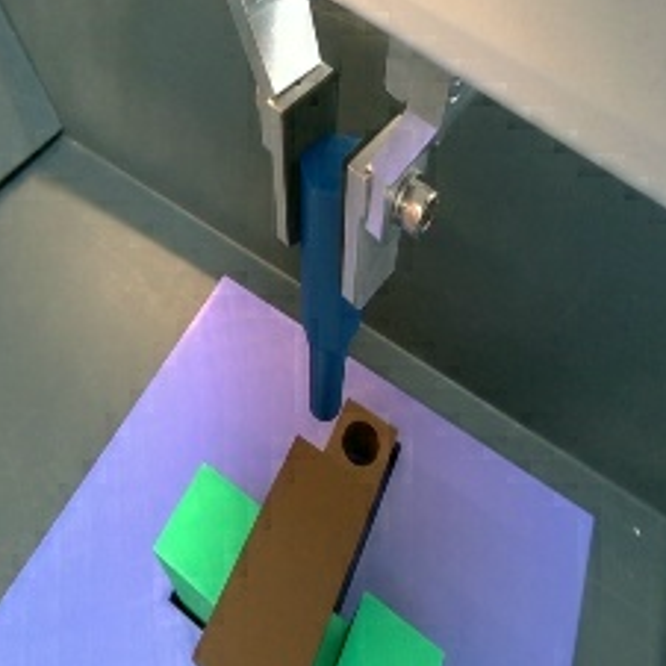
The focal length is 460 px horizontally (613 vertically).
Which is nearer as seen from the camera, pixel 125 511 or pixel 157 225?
pixel 125 511

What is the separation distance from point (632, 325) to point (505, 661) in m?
0.16

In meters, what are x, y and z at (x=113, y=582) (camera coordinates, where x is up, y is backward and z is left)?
(-0.084, -0.200, 0.099)

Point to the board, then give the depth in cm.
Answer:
(302, 570), 13.6 cm

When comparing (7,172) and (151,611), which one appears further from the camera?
(7,172)

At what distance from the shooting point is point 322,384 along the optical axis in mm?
194

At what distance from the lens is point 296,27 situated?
0.407 feet

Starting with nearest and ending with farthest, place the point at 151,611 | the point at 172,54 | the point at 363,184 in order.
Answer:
1. the point at 363,184
2. the point at 151,611
3. the point at 172,54

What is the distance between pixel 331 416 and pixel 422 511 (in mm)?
64

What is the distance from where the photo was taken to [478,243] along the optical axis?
28.1 centimetres

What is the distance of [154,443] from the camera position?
232mm

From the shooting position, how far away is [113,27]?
1.082 ft

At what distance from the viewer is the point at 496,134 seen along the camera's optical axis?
0.805ft

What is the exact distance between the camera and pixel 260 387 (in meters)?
0.25

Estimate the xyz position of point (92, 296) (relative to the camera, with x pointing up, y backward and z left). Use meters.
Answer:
(0.021, -0.334, 0.180)

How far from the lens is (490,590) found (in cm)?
21.8

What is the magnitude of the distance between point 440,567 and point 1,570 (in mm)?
239

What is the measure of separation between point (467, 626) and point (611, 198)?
0.17 metres
